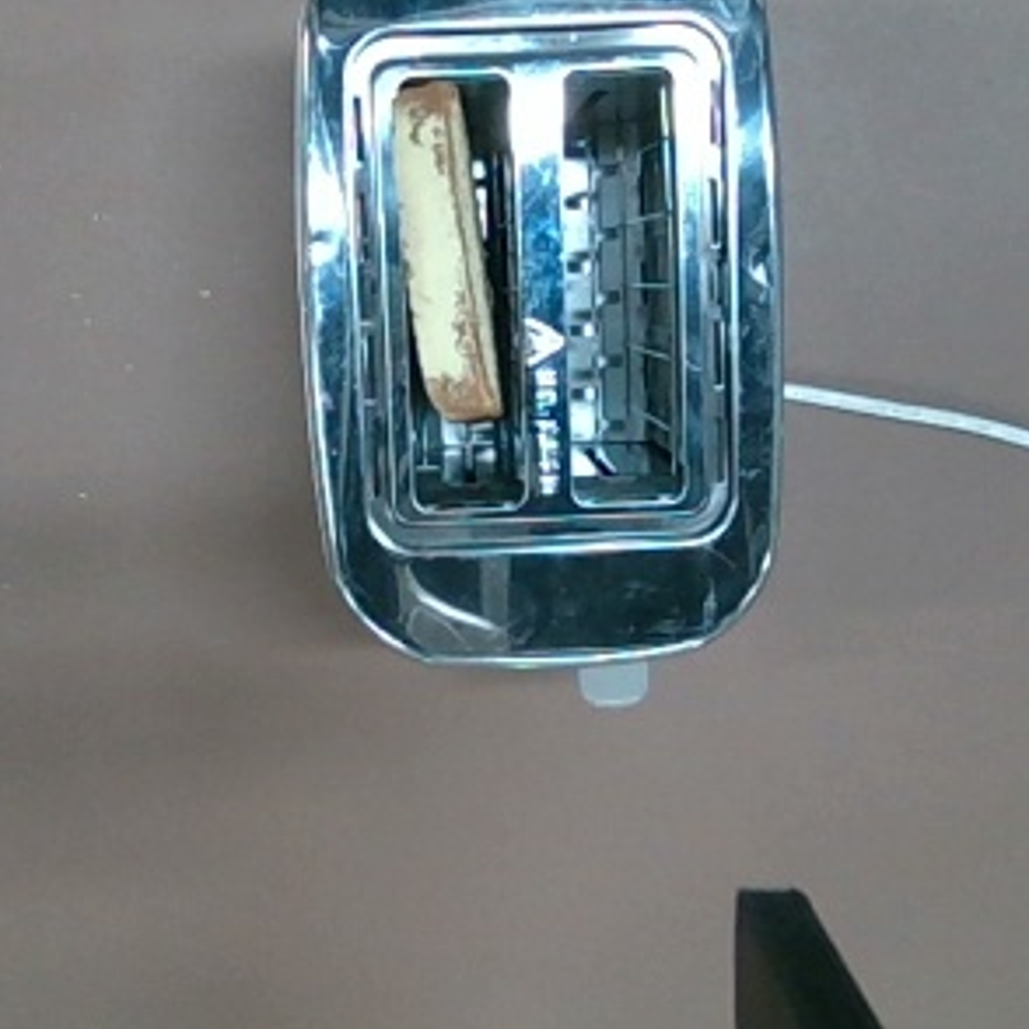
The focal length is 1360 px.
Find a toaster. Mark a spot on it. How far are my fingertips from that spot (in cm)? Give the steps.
Where the fingertips would meet: pixel (339, 918), depth ≈ 16.4 cm
Toaster: pixel (523, 593), depth ≈ 44.9 cm
Forward = object depth - fingertip depth = 44.9 - 16.4 = 28.5 cm
Right of the fingertips ≈ 4.2 cm
Down from the fingertips ≈ -0.4 cm
Straight-line distance = sqrt(forward^2 + right^2 + down^2) = sqrt(28.5^2 + 4.2^2 + (-0.4)^2) = 28.8 cm
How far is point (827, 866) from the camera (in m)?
0.640
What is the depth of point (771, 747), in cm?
63.4
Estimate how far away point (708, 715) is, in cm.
63.3
